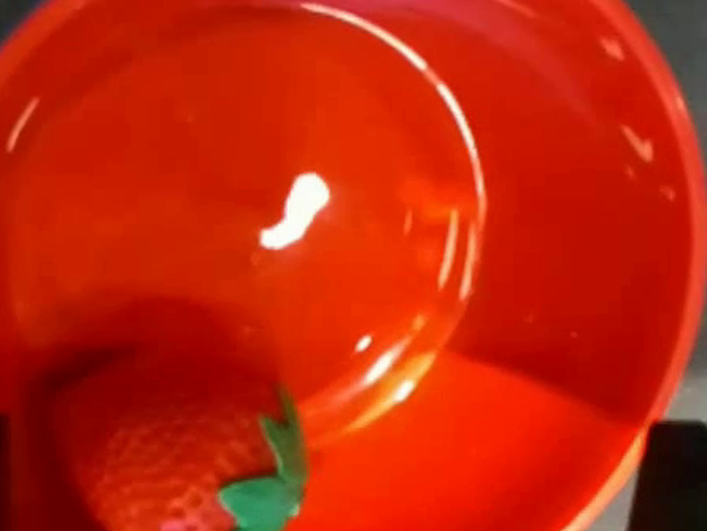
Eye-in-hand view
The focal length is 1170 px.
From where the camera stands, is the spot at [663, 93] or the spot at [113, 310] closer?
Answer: the spot at [663, 93]
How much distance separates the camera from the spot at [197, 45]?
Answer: 0.225 metres
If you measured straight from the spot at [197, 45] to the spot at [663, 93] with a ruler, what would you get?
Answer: 0.083 metres
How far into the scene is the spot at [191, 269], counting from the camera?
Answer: 0.239 metres
